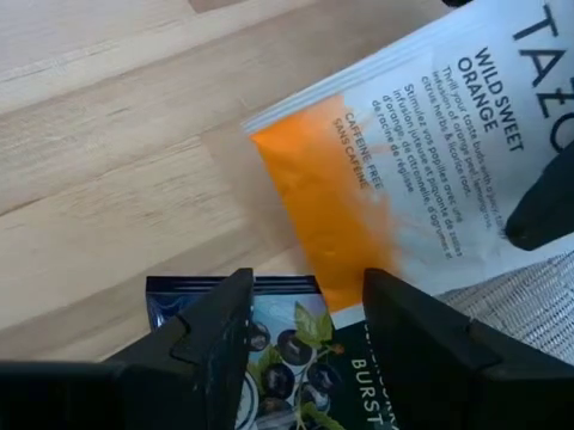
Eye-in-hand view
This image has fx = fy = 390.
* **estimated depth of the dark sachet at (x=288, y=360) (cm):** 10.8
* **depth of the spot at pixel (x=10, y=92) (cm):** 11.5
